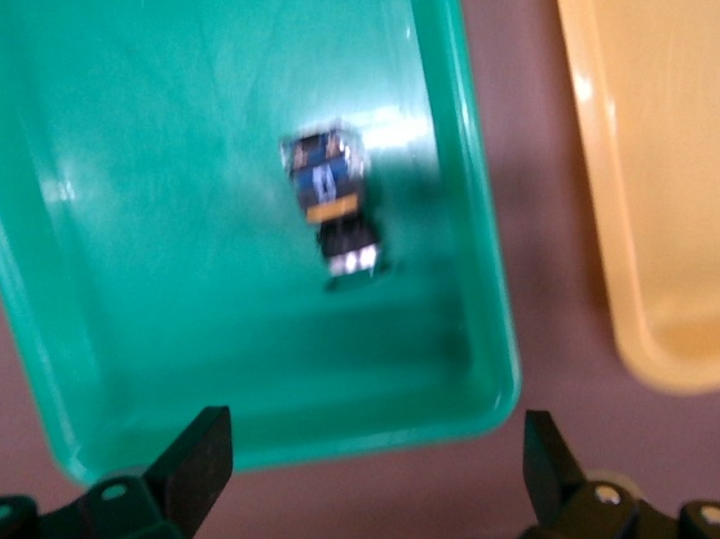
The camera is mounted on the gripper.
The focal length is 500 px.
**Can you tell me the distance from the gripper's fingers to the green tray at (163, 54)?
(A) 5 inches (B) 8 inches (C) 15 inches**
(B)

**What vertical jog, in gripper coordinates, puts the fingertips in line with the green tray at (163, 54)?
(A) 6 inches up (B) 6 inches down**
(A)

